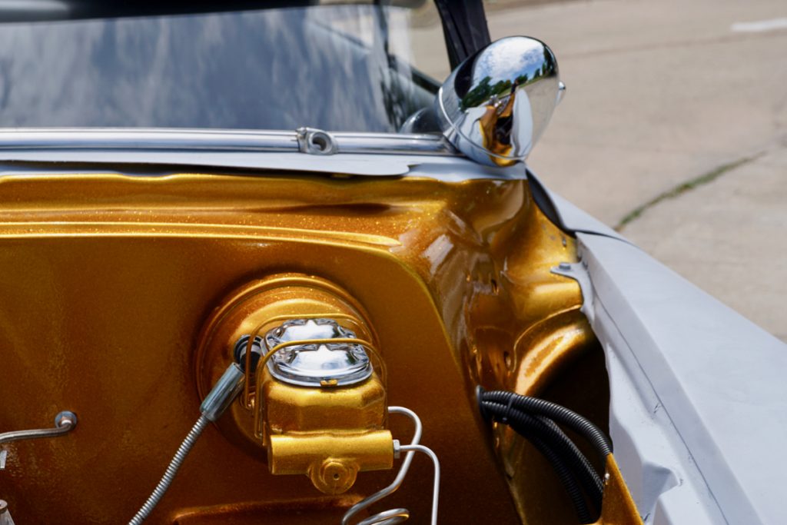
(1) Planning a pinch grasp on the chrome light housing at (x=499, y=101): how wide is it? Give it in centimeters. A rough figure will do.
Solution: 12 centimeters
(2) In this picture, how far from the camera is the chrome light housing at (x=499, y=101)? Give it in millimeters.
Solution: 1685 millimeters
